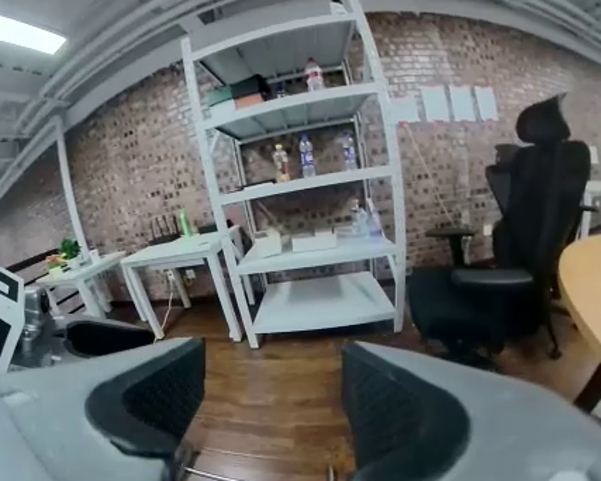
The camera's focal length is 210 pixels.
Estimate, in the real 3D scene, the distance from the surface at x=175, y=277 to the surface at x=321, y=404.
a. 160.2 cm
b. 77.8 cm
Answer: a.
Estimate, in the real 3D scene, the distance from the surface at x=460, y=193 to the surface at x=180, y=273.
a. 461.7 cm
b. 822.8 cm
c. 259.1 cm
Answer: c.
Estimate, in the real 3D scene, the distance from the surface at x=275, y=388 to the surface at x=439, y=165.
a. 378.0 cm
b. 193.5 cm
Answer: b.
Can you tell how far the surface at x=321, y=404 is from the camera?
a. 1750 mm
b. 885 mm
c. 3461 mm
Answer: b.
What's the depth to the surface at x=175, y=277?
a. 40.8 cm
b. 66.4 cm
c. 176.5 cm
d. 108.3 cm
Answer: c.
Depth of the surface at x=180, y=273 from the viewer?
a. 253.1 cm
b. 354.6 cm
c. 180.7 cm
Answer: c.
